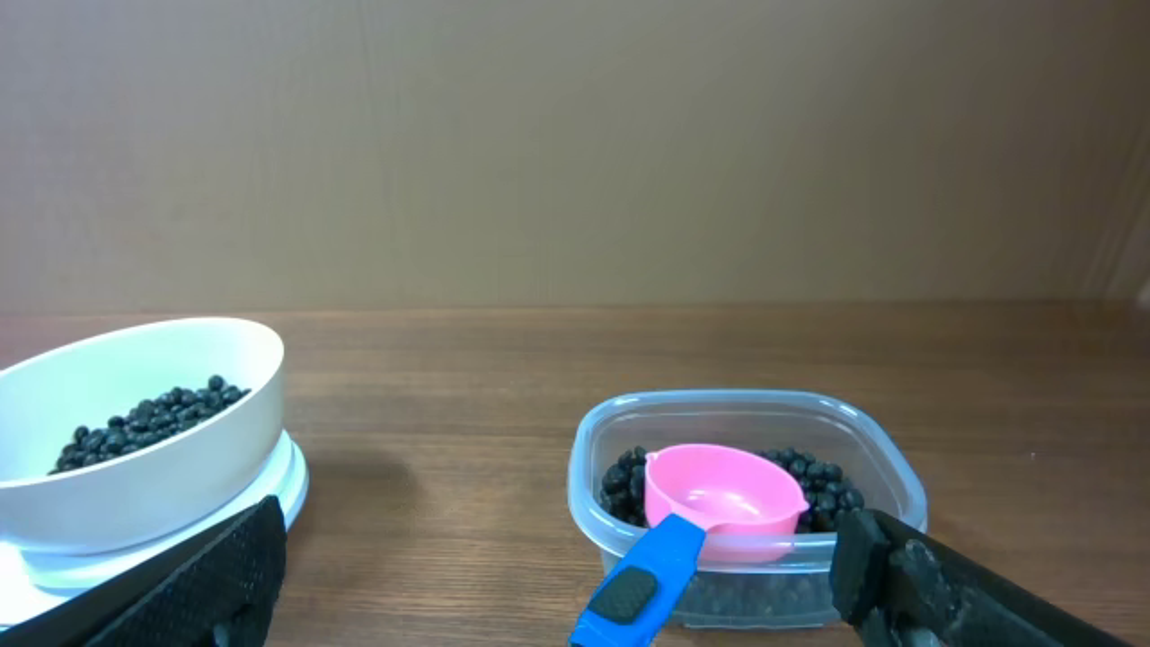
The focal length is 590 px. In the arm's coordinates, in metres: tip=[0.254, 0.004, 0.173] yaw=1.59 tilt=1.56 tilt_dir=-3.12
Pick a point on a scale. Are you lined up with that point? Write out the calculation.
Scale: at (45, 577)
Spot straight below the gripper: below the picture
Error right in the picture ≈ -0.263 m
Error up in the picture ≈ 0.129 m
Picture right, in the arm's axes = (cos(yaw), sin(yaw)) = (cos(1.59), sin(1.59)) = (-0.019, 1.000)
Picture up, in the arm's axes = (-sin(yaw), cos(yaw)) = (-1.000, -0.019)
Move = error right * picture right + error up * picture up = -0.263 * (-0.019, 1.000) + 0.129 * (-1.000, -0.019) = (-0.124, -0.265) m
Goal = tip + move = (0.254, 0.004) + (-0.124, -0.265) = (0.130, -0.261) m
Length of the move = sqrt((-0.124)^2 + (-0.265)^2) = 0.293 m
Lined up (within 0.02 m)? 0.293 >= 0.02, so no
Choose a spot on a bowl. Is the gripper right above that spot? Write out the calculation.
Bowl: at (97, 509)
Spot straight below the gripper: below the picture
Error right in the picture ≈ -0.219 m
Error up in the picture ≈ 0.127 m
Picture right, in the arm's axes = (cos(yaw), sin(yaw)) = (cos(1.59), sin(1.59)) = (-0.019, 1.000)
Picture up, in the arm's axes = (-sin(yaw), cos(yaw)) = (-1.000, -0.019)
Move = error right * picture right + error up * picture up = -0.219 * (-0.019, 1.000) + 0.127 * (-1.000, -0.019) = (-0.123, -0.221) m
Goal = tip + move = (0.254, 0.004) + (-0.123, -0.221) = (0.131, -0.217) m
Length of the move = sqrt((-0.123)^2 + (-0.221)^2) = 0.253 m
Lined up (within 0.02 m)? 0.253 >= 0.02, so no
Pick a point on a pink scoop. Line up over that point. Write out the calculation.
Pink scoop: at (716, 486)
Spot straight below the gripper: below the picture
Error right in the picture ≈ 0.070 m
Error up in the picture ≈ 0.170 m
Picture right, in the arm's axes = (cos(yaw), sin(yaw)) = (cos(1.59), sin(1.59)) = (-0.019, 1.000)
Picture up, in the arm's axes = (-sin(yaw), cos(yaw)) = (-1.000, -0.019)
Move = error right * picture right + error up * picture up = 0.070 * (-0.019, 1.000) + 0.170 * (-1.000, -0.019) = (-0.171, 0.067) m
Goal = tip + move = (0.254, 0.004) + (-0.171, 0.067) = (0.083, 0.071) m
Length of the move = sqrt((-0.171)^2 + 0.067^2) = 0.184 m
Already lined up (within 0.02 m)? 0.184 >= 0.02, so no
